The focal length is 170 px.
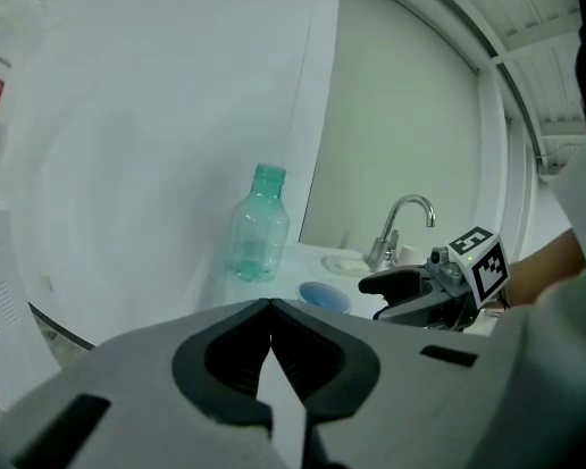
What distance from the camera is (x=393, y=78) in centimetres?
58.4

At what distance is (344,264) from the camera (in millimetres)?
473

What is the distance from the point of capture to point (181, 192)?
1.317 feet

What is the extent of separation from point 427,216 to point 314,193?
1.207ft

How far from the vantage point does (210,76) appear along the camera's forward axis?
329mm

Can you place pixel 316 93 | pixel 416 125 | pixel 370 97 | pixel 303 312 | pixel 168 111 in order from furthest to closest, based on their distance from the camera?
pixel 416 125 > pixel 370 97 > pixel 316 93 > pixel 168 111 > pixel 303 312

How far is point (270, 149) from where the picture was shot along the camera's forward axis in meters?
0.429

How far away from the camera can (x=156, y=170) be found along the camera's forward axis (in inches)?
14.43

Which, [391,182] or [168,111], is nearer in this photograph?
[168,111]

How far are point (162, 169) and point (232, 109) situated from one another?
0.259 metres

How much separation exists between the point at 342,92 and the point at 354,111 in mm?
93

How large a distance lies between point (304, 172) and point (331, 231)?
0.946ft

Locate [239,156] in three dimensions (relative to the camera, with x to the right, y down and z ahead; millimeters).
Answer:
(-142, -211, 414)

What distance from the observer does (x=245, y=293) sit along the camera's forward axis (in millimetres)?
304

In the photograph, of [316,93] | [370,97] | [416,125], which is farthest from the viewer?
[416,125]

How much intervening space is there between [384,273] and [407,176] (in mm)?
680

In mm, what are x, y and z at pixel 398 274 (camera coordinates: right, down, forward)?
(166, 65, 255)

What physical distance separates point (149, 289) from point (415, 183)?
119.7 centimetres

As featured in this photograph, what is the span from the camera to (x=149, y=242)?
1.354 ft

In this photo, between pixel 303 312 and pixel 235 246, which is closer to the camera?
pixel 303 312

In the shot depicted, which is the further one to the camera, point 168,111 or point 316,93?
point 316,93

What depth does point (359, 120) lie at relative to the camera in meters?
0.594

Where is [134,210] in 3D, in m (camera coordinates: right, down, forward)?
(-0.466, -0.061, 0.377)
